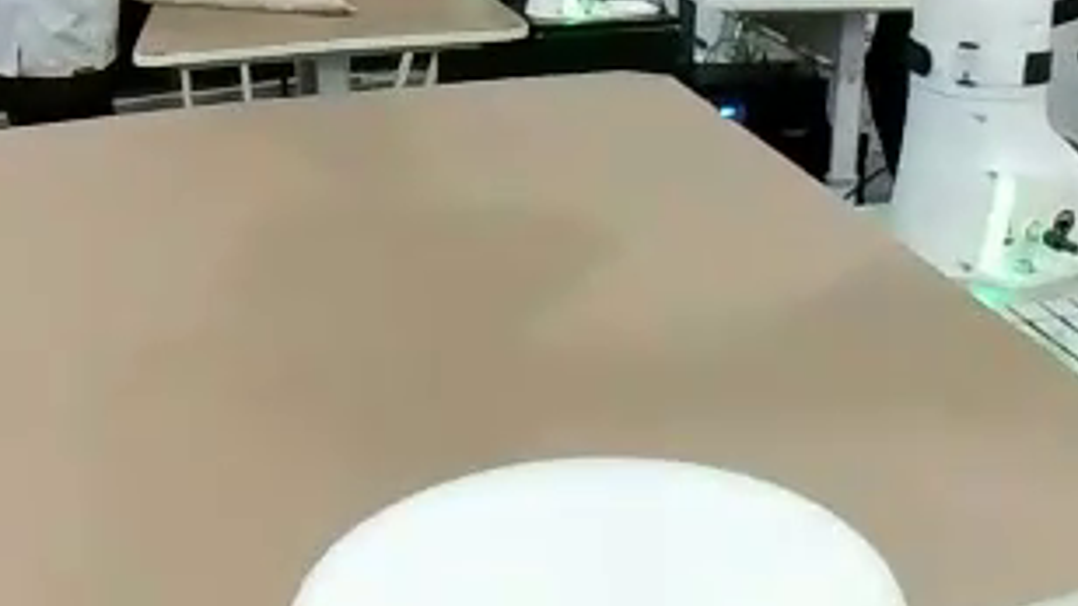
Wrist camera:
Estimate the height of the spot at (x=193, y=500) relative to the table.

Roughly 0.0 cm.

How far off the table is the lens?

Roughly 23.6 cm.

